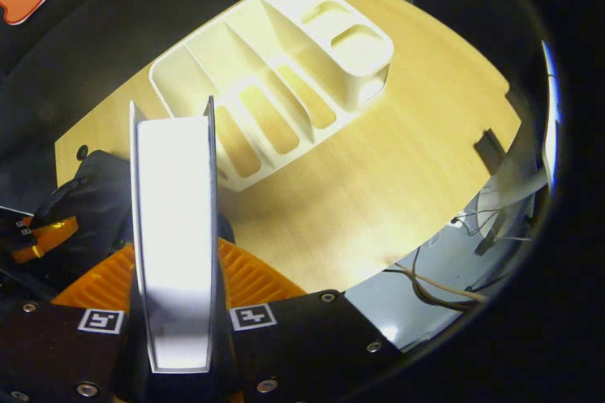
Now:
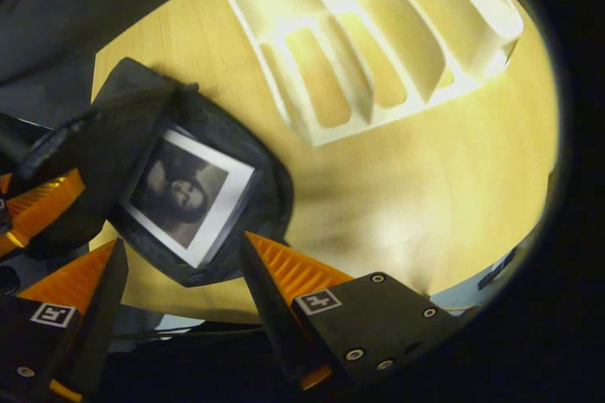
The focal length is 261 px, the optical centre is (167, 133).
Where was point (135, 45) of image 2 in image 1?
[89, 133]
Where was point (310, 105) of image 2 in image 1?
[230, 164]
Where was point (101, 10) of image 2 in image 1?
[58, 104]
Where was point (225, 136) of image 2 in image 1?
hidden
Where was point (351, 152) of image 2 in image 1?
[266, 190]
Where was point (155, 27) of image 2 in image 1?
[106, 116]
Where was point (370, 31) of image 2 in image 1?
[268, 98]
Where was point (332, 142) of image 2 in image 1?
[251, 186]
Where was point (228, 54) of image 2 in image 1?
hidden
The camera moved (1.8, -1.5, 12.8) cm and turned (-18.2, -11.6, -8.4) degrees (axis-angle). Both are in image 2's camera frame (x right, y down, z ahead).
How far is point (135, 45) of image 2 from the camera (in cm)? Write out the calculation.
Same point in image 1: (89, 133)
Lens distortion: too large to triangulate
Estimated depth: about 63.8 cm
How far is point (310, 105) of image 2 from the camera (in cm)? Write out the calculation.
Same point in image 1: (230, 164)
Lens distortion: too large to triangulate
Estimated depth: about 31.4 cm
